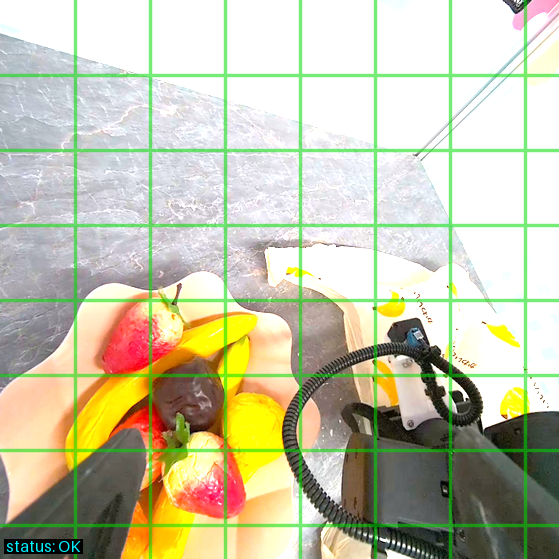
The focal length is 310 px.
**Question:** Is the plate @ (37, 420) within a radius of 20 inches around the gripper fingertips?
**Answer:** yes

